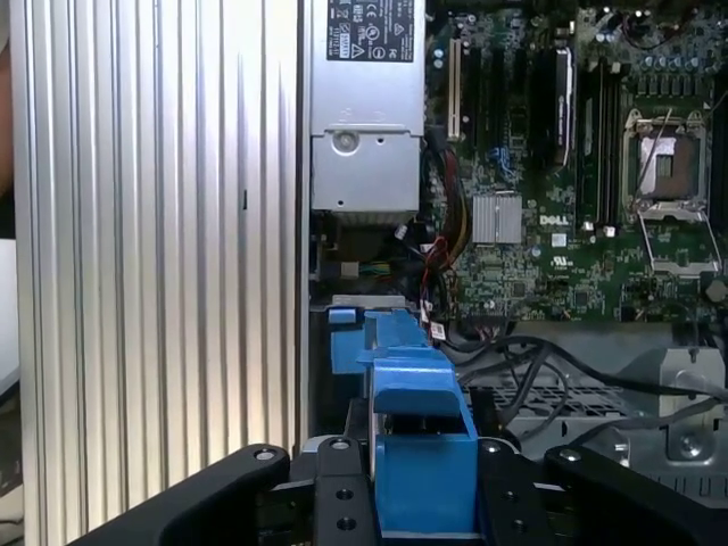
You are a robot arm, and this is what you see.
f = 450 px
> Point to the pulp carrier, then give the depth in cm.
This image doesn't seem to have a pulp carrier in it.
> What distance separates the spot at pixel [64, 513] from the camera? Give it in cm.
42.6 centimeters
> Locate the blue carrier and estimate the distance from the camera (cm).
[421, 445], 10.5 centimeters
